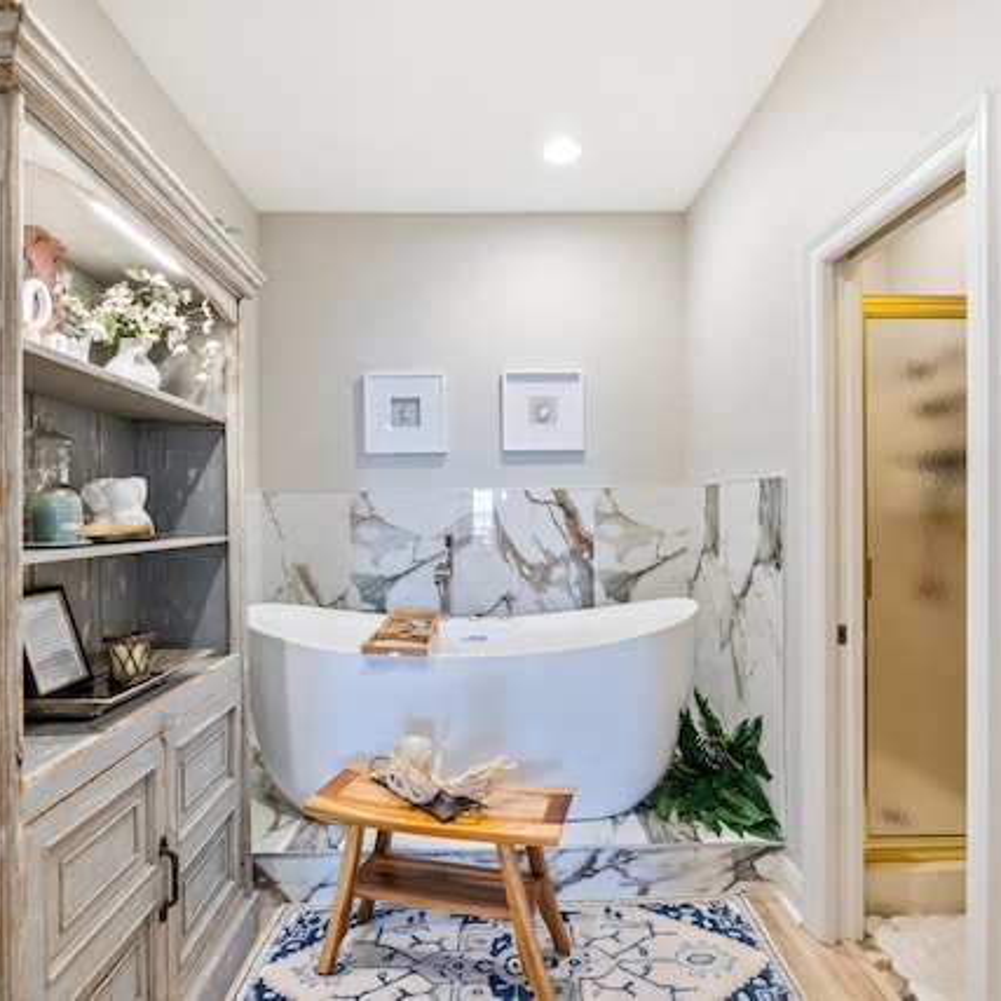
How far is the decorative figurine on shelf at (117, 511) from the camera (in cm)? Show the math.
Endpoints: (84, 526), (154, 526)
Real span: about 16.6 cm
Span in pixels = 154 - 84 = 70 px
Focal length: about 690 px
Distance = focal length * real span / span in pixels = 690 * 16.6 / 70 = 163.6 cm
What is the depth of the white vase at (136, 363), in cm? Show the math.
Endpoints: (105, 364), (161, 384)
Real span: about 14.7 cm
Span in pixels = sqrt((161 - 105)^2 + (384 - 364)^2) = 59 px
Distance = focal length * real span / span in pixels = 690 * 14.7 / 59 = 171.9 cm
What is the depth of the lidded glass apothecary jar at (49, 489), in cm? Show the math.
Endpoints: (45, 419), (45, 546)
Real span: about 25.4 cm
Span in pixels = 546 - 419 = 127 px
Distance = focal length * real span / span in pixels = 690 * 25.4 / 127 = 138.0 cm
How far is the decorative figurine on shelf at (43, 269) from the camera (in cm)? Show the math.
Endpoints: (45, 229), (45, 331)
Real span: about 20.5 cm
Span in pixels = 331 - 229 = 102 px
Distance = focal length * real span / span in pixels = 690 * 20.5 / 102 = 138.7 cm
